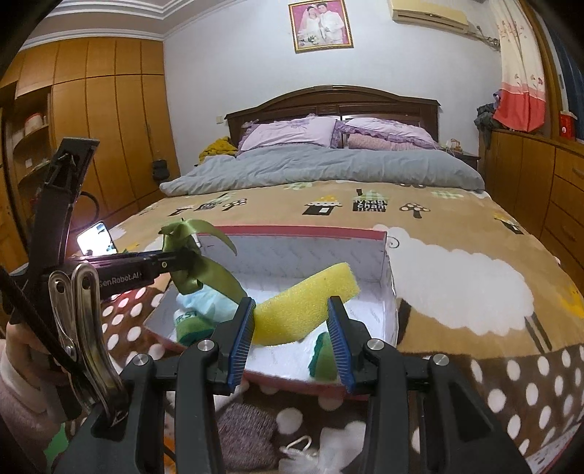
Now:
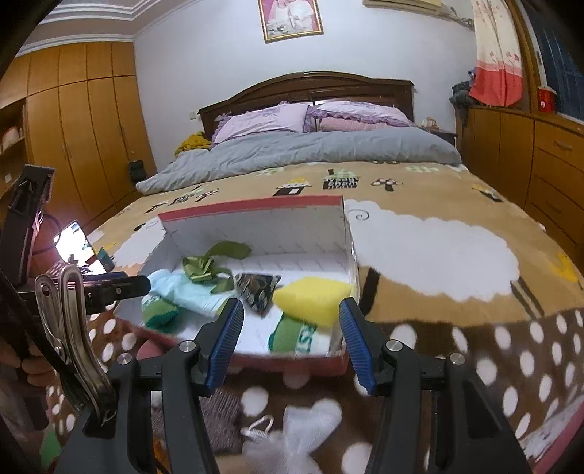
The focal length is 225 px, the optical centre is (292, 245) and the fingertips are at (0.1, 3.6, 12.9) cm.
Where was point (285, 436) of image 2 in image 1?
[321, 454]
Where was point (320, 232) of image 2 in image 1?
[359, 262]
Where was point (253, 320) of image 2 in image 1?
[291, 344]
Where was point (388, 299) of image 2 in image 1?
[418, 330]
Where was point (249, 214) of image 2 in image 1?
[293, 239]
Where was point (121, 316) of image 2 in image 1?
[150, 328]
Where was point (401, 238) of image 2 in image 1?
[429, 269]
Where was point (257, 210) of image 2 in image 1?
[301, 236]
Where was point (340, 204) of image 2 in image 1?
[383, 238]
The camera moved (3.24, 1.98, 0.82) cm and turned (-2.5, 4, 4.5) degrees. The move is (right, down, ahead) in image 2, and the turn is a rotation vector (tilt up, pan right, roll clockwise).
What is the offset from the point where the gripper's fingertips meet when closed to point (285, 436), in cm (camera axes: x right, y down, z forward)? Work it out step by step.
Same point in image 1: (321, 454)
Lens distortion: too large to triangulate
Estimated depth ~ 11.8 cm
Right of the camera ~ -0.5 cm
Down from the camera ~ 13.7 cm
Offset = (right, down, depth) - fingertips = (-0.5, 13.7, 11.8) - (0.1, 3.6, 12.9) = (-0.6, 10.1, -1.1) cm
If I closed now, would that point be between the fingertips? no
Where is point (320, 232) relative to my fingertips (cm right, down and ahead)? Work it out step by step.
Same point in image 1: (359, 262)
Lens distortion: too large to triangulate
Estimated depth ~ 27.3 cm
Right of the camera = (x - centre x) * depth / focal length = (320 - 292) * 27.3 / 225 = 3.4 cm
Down from the camera = (y - centre y) * depth / focal length = (232 - 245) * 27.3 / 225 = -1.6 cm
Offset = (right, down, depth) - fingertips = (3.4, -1.6, 27.3) - (0.1, 3.6, 12.9) = (3.3, -5.2, 14.4) cm
If I closed now, would that point be between the fingertips? no
